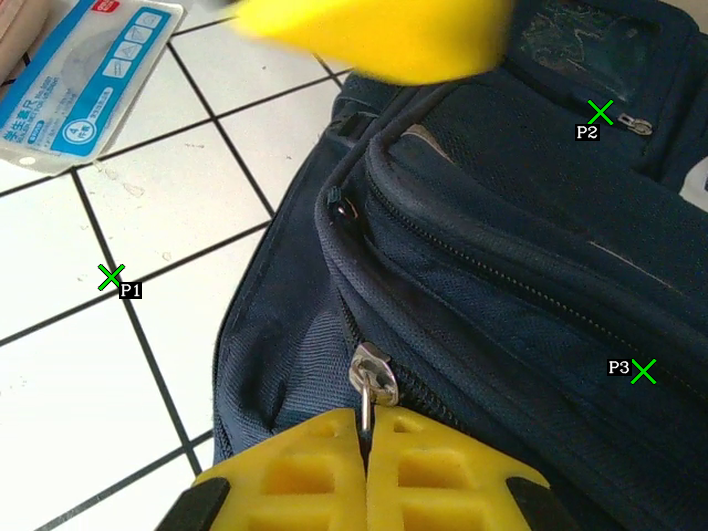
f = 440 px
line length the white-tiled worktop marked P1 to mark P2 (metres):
0.30
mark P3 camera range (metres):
0.10
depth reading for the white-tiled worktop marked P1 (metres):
0.26
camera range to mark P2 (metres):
0.25
